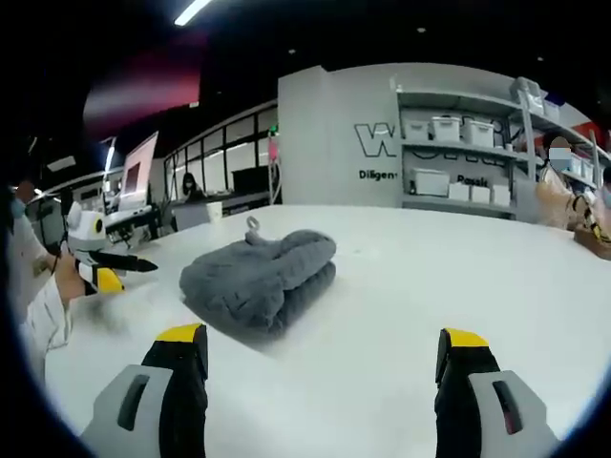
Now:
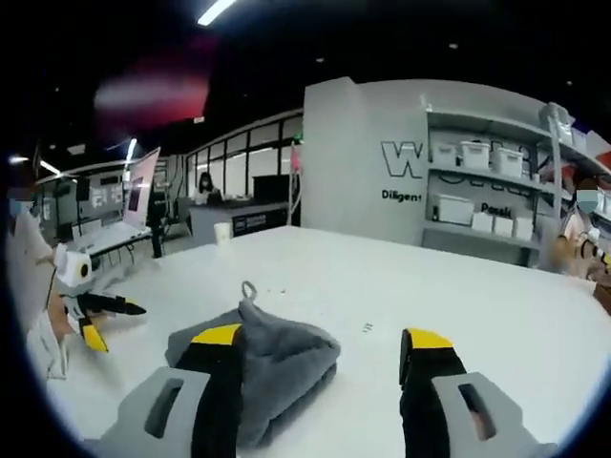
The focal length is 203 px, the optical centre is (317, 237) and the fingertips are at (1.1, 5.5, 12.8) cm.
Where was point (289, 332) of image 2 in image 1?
[291, 236]
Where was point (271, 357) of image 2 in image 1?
[278, 257]
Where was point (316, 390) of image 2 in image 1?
[320, 286]
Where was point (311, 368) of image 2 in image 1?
[315, 253]
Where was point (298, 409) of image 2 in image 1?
[307, 301]
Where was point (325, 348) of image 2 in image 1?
[323, 241]
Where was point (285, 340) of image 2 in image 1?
[288, 241]
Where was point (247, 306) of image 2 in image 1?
[253, 235]
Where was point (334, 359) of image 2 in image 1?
[332, 251]
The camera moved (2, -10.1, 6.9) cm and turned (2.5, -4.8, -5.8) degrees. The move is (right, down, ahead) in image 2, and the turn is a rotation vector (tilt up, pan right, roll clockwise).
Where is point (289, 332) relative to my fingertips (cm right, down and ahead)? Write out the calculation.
Match in image 1: (291, 236)
Lens distortion: too large to triangulate
Depth by eye ≈ 21.0 cm
Right of the camera ≈ -3.1 cm
Down from the camera ≈ 10.7 cm
From the fingertips = (right, down, depth) - fingertips = (-3.1, 10.7, 21.0) - (1.1, 5.5, 12.8) = (-4.2, 5.2, 8.2) cm
Would the fingertips close on that exact spot? no
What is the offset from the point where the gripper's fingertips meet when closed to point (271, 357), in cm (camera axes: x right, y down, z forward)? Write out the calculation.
Match in image 1: (278, 257)
Lens distortion: too large to triangulate
Depth by eye ≈ 19.5 cm
Right of the camera ≈ -5.1 cm
Down from the camera ≈ 13.4 cm
From the fingertips = (right, down, depth) - fingertips = (-5.1, 13.4, 19.5) - (1.1, 5.5, 12.8) = (-6.2, 7.9, 6.7) cm
Would the fingertips close on that exact spot? no
